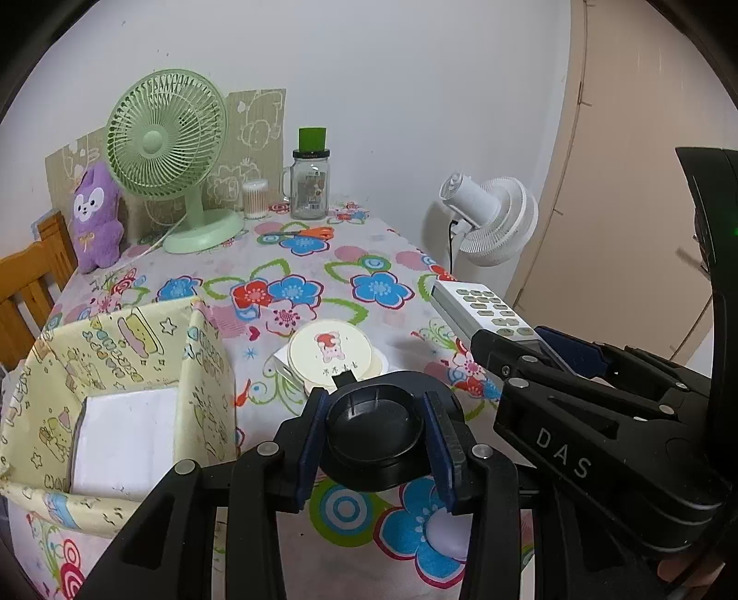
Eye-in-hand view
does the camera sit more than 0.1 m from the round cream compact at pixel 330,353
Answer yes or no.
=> Yes
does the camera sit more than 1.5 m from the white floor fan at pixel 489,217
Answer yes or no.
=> No
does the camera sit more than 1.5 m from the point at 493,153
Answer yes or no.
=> No
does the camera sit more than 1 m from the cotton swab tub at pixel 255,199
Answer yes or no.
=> No
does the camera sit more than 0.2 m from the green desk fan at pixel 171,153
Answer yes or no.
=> Yes
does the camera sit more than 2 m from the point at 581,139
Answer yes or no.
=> No
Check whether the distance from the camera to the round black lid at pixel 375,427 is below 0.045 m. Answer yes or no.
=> No
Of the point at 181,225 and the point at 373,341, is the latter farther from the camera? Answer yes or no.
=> No
